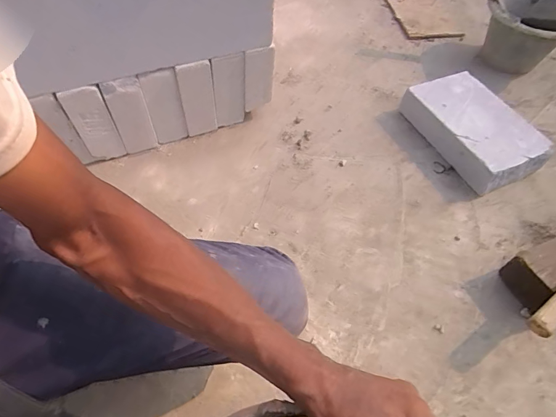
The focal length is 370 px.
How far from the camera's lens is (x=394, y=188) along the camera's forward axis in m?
0.847

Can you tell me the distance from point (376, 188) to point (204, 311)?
623mm

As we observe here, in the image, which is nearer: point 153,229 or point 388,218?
point 153,229

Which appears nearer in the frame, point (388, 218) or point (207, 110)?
point (388, 218)

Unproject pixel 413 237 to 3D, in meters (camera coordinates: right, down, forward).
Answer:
(0.285, 0.060, 0.780)

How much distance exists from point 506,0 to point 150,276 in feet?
4.079

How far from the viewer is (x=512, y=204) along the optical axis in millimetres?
834

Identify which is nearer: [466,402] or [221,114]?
[466,402]

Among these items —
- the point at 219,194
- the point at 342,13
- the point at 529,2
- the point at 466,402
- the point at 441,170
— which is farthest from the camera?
the point at 342,13

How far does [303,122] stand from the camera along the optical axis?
934 mm

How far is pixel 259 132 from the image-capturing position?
0.921 metres

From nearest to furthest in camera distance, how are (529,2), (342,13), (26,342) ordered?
1. (26,342)
2. (529,2)
3. (342,13)

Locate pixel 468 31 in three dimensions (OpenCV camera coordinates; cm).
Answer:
(61.5, -57.5, 118.4)

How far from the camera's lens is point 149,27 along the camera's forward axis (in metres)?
0.667

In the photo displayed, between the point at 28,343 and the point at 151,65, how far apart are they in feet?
1.851

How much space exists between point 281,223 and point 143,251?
491 millimetres

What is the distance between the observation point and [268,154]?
2.891ft

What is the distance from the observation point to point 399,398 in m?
0.307

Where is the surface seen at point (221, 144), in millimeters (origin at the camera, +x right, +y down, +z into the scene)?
(-138, -157, 894)

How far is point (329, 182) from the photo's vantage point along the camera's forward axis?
84.8 cm

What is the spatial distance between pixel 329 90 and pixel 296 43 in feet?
0.790

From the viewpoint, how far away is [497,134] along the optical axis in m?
0.840

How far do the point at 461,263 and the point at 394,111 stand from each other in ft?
1.430
